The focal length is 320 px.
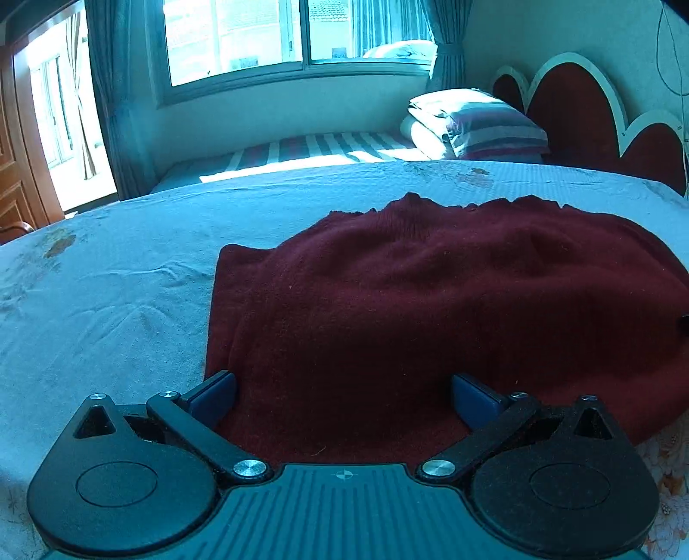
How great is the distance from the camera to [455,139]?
1.126m

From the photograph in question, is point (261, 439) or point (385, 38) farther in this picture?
point (385, 38)

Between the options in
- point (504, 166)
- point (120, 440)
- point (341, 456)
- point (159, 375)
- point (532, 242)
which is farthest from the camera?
point (504, 166)

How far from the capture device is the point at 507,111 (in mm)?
1074

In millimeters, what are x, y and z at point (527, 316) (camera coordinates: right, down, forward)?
(95, 9, 147)

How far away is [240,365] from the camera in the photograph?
5.95 inches

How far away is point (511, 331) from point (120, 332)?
0.833ft

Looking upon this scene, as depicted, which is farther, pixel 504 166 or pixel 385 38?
pixel 385 38

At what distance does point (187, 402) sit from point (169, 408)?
17mm

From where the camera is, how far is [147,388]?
16.0 centimetres

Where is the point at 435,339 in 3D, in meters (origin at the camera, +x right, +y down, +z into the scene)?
(0.043, 0.019, 0.147)

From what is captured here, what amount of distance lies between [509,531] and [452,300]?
13.0cm

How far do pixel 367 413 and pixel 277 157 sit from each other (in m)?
1.522

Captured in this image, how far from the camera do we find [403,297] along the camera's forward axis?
0.570ft

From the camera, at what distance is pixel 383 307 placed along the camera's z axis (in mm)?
164

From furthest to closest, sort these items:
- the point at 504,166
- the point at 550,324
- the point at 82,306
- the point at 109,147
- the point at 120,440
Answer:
the point at 109,147, the point at 504,166, the point at 82,306, the point at 550,324, the point at 120,440

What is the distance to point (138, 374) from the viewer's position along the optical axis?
0.548 ft

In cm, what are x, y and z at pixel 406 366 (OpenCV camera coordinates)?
(2.8, 3.0, 14.2)

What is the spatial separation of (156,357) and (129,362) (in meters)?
0.021

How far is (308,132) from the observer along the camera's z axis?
1.658 metres

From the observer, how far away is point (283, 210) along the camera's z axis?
334 mm

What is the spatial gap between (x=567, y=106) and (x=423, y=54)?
3.346 ft

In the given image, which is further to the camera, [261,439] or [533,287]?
[533,287]
